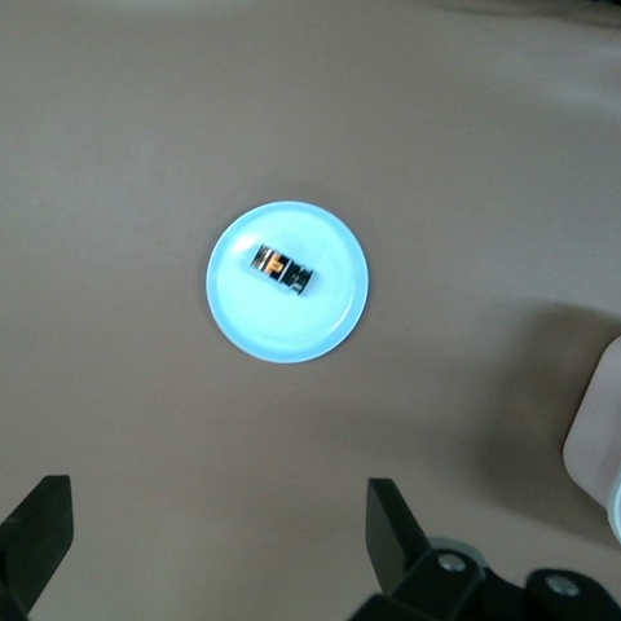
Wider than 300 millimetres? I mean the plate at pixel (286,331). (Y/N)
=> N
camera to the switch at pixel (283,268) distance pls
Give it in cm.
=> 55.9 centimetres
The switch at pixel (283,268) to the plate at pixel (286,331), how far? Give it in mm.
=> 80 millimetres
